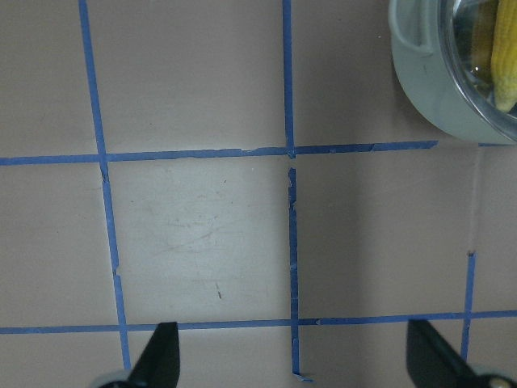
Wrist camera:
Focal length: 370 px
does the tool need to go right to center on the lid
yes

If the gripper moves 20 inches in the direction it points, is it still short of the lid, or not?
no

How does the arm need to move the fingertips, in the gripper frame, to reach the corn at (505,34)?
right: 9.0 inches / up: 7.6 inches / forward: 9.2 inches

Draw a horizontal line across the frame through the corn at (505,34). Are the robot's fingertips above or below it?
below

